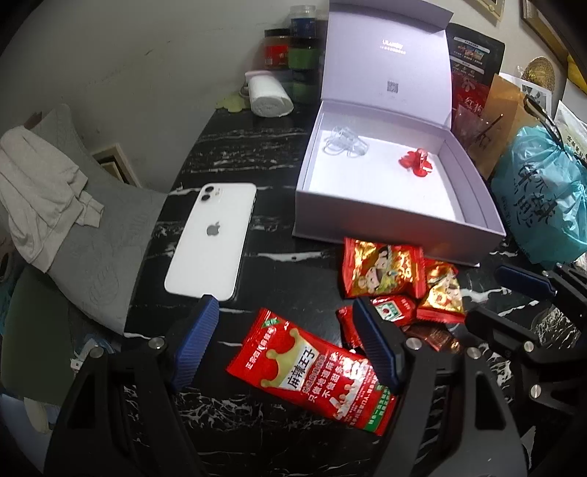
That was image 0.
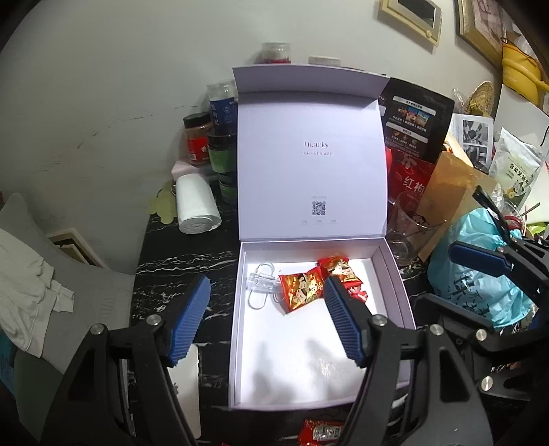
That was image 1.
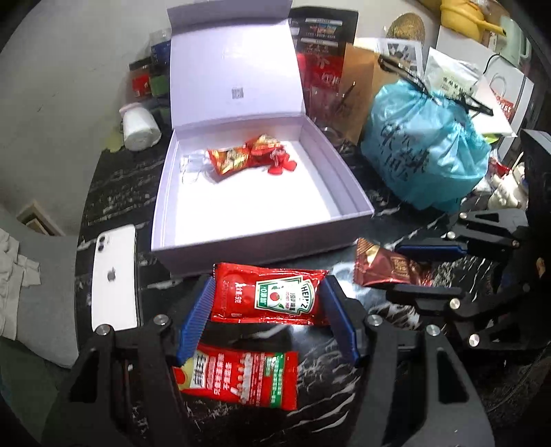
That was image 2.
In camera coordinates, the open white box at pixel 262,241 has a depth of 196 millimetres.
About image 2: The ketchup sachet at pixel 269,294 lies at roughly 111 millimetres from the camera.
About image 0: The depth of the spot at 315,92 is 397 millimetres.
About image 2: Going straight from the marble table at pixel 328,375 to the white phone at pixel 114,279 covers 264 millimetres.
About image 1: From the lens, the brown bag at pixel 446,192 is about 239 millimetres away.
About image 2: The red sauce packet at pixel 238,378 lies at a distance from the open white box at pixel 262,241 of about 133 millimetres.
